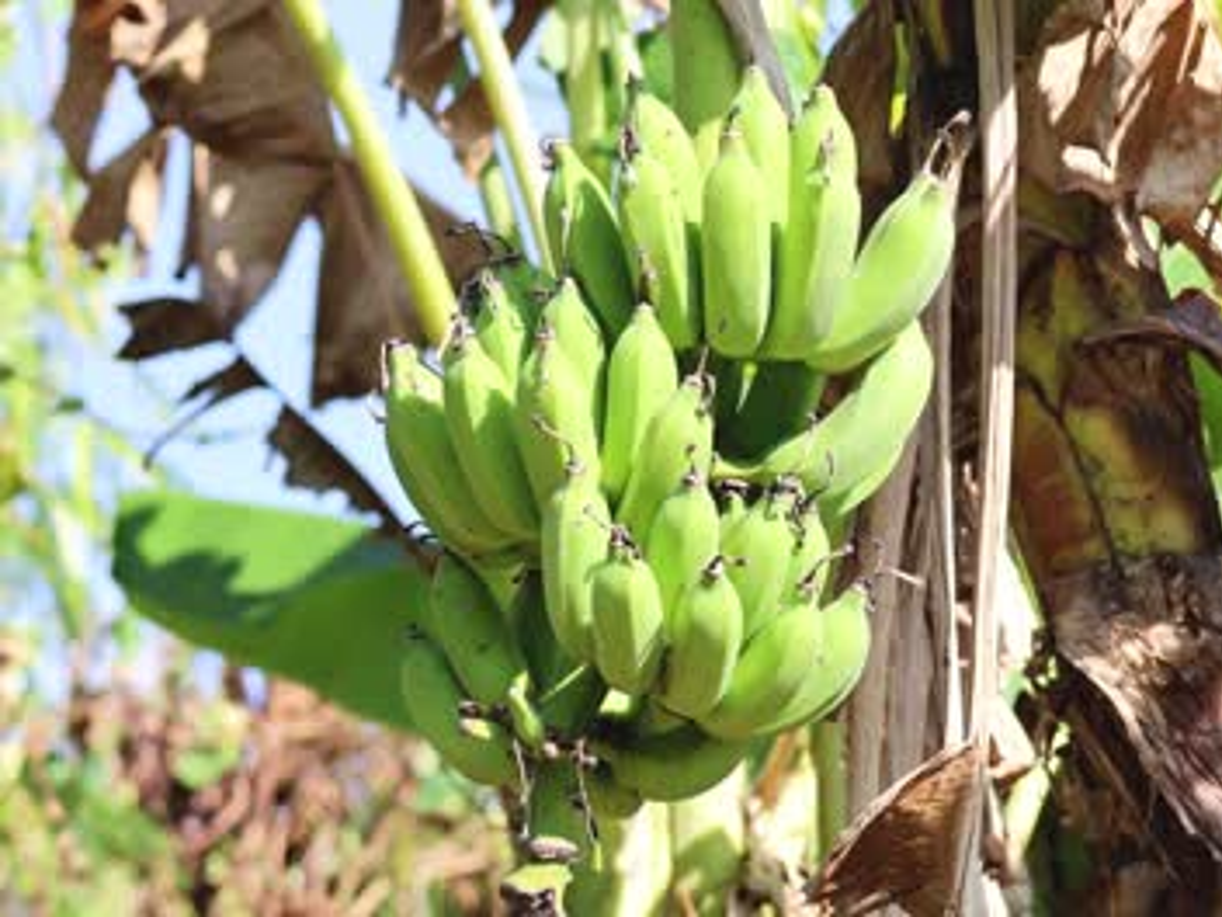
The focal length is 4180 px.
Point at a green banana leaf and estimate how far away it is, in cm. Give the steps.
Location: (275, 592)
Edge pixels: (116, 526), (397, 644)
Apparent size = sqrt((397 - 116)^2 + (644 - 526)^2) = 305 px
Physical size ≈ 22.5 cm
Distance = focal length * physical size / apparent size = 4180 * 22.5 / 305 = 308.4 cm
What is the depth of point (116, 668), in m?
3.93
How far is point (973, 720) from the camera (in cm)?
216.4
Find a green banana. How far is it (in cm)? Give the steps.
Location: (817, 230)
Edge pixels: (796, 359), (827, 88)
Apparent size = sqrt((827 - 796)^2 + (359 - 88)^2) = 273 px
Physical size ≈ 13.3 cm
Distance = focal length * physical size / apparent size = 4180 * 13.3 / 273 = 203.6 cm
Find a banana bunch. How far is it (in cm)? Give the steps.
Location: (661, 453)
Edge pixels: (536, 807), (814, 92)
Apparent size = sqrt((814 - 536)^2 + (807 - 92)^2) = 767 px
Physical size ≈ 36.9 cm
Distance = focal length * physical size / apparent size = 4180 * 36.9 / 767 = 201.1 cm
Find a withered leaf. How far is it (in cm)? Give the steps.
Location: (366, 286)
Edge pixels: (338, 397), (355, 168)
Apparent size = sqrt((355 - 338)^2 + (397 - 168)^2) = 230 px
Physical size ≈ 16.4 cm
Distance = focal length * physical size / apparent size = 4180 * 16.4 / 230 = 298.1 cm
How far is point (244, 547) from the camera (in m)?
3.17
